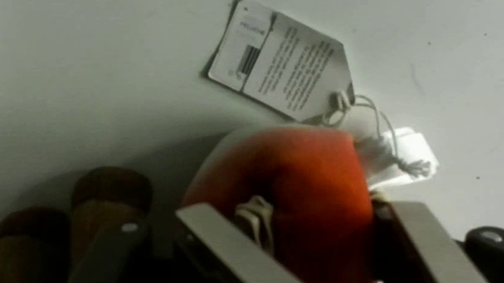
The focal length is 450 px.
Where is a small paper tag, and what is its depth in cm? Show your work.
Pixel: (281, 62)
Opposite edges: (224, 35), (337, 90)
Size in the image = √((337 − 224)² + (90 − 35)²) = 126 px
Physical size ≈ 4.9 cm
Distance = focal length × physical size / size in the image = 450 × 4.9 / 126 = 17.5 cm
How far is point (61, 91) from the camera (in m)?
0.199
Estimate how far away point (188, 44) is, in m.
0.180
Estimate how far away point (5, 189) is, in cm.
22.1
